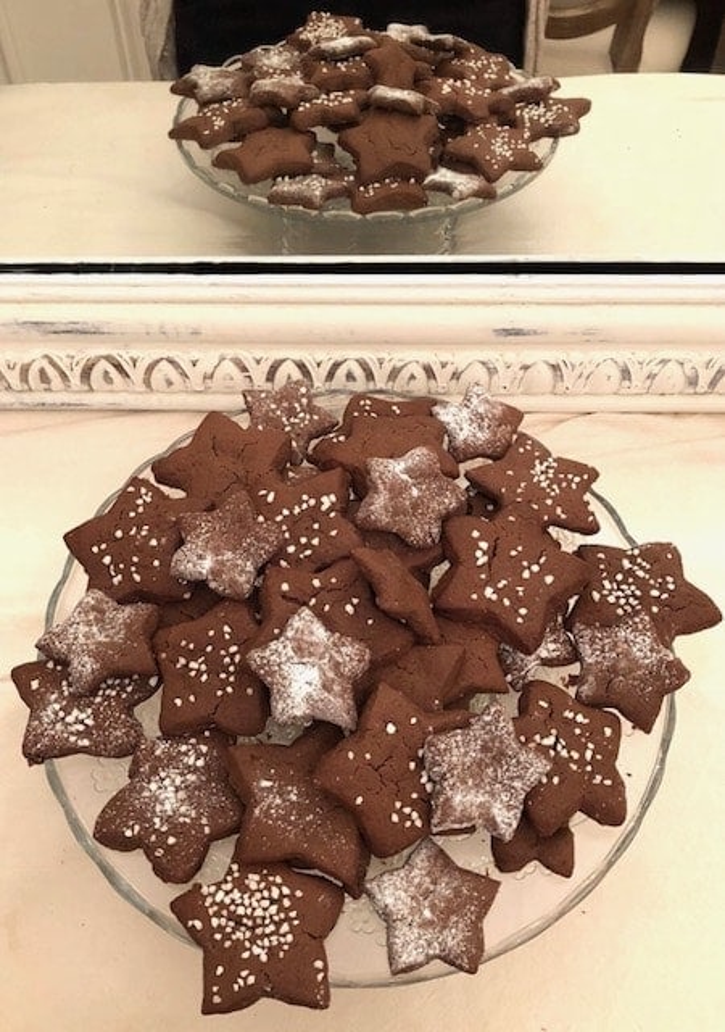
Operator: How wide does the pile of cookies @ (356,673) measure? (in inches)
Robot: I'd put it at 12.4 inches.
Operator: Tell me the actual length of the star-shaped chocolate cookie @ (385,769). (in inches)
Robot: Around 2.8 inches, longest side.
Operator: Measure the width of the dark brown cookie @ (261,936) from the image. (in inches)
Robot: About 2.4 inches across.
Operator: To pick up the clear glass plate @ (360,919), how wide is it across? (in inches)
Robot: It measures about 10.7 inches.
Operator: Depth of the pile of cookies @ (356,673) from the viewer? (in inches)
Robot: It's about 25.8 inches away.
